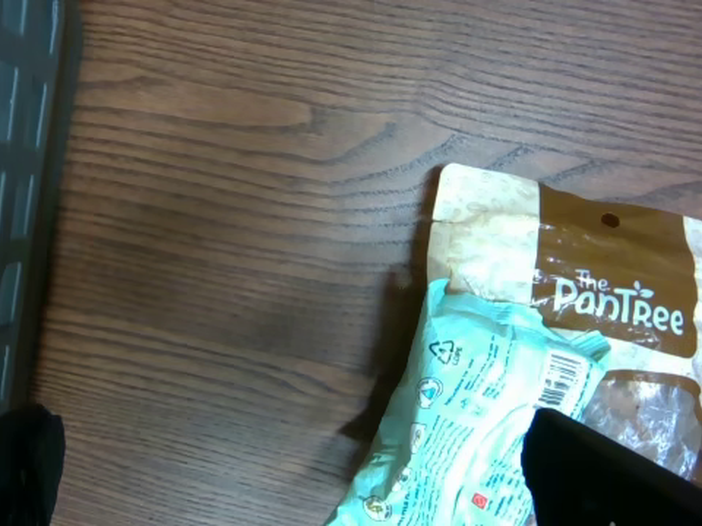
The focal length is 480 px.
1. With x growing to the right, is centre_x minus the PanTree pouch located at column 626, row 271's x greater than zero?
No
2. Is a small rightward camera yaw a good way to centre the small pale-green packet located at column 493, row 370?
Yes
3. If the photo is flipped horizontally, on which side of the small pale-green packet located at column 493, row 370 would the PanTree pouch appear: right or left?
Left
